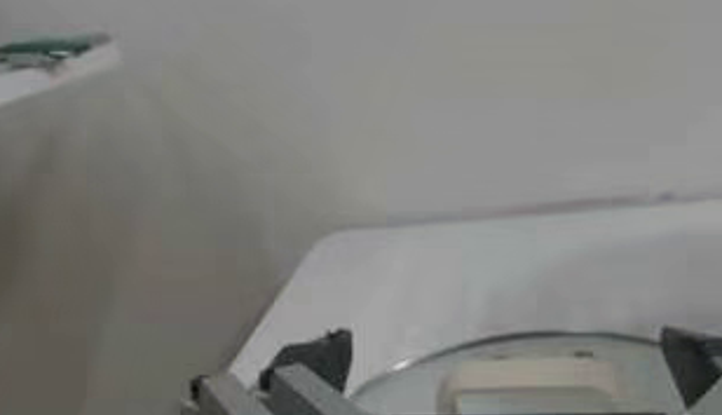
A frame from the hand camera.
Prompt: Can you tell how far the surface at (420, 383) is from the camera? Roughly is fine.
Response: Roughly 47cm

Prompt: What's the distance from my viewpoint to the surface at (71, 8)? Roughly is fine.
Response: Roughly 73cm

Prompt: For the surface at (589, 125) and the surface at (148, 327), whose distance to the camera is larger?
Response: The surface at (148, 327)

Prompt: Find the distance between the surface at (305, 226) and the surface at (148, 125). Roughly is fine.
Response: Roughly 17cm

Prompt: Where along the depth axis is the surface at (305, 226), counting from the camera? Roughly is fine.
Response: Roughly 76cm

Prompt: Work out how far the surface at (554, 202) is from the camera's viewpoint. Roughly is fine.
Response: Roughly 69cm

Prompt: depth of the surface at (148, 125)
Roughly is fine.
Response: Roughly 76cm

